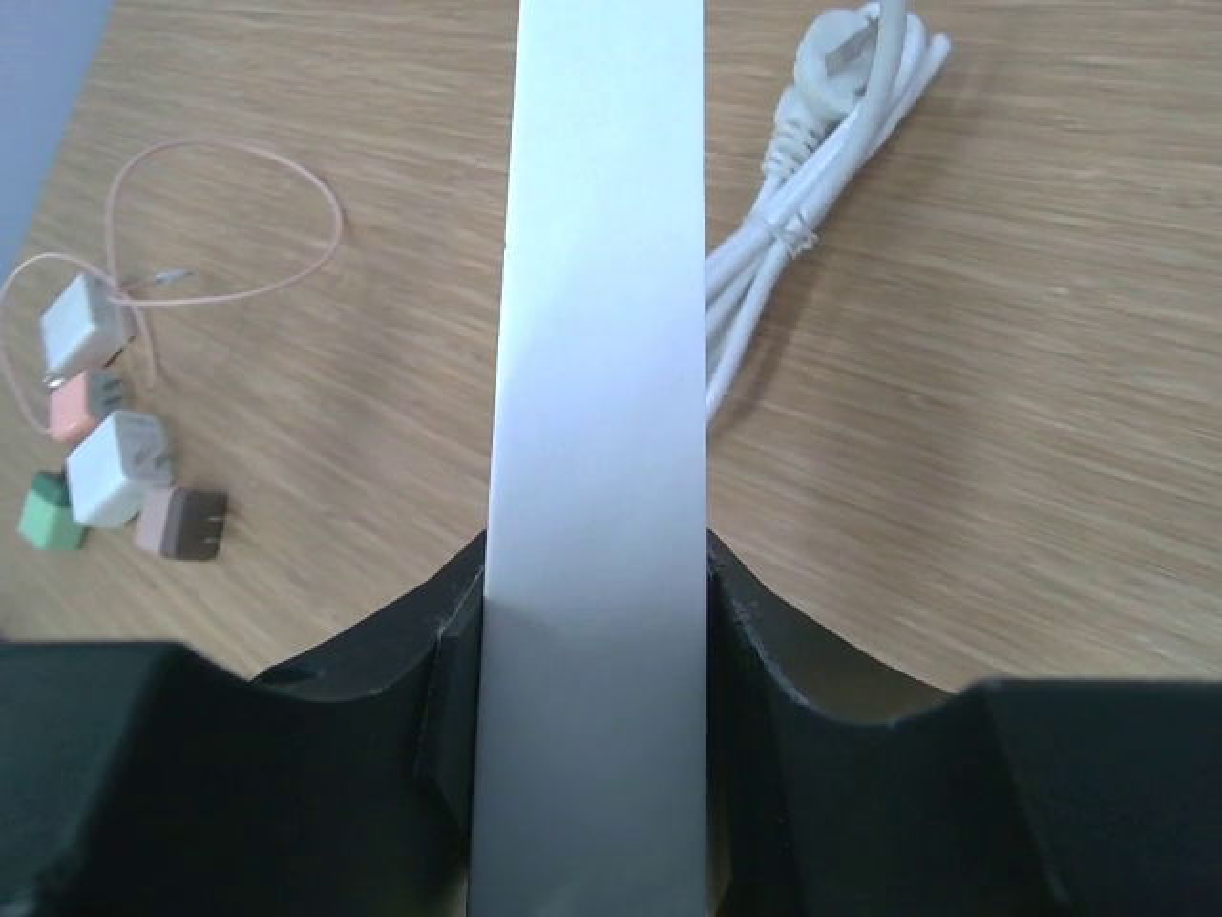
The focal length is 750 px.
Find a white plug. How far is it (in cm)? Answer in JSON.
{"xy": [86, 329], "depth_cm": 50.2}
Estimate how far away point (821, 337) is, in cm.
28.6
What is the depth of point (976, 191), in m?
0.27
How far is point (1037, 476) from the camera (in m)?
0.24
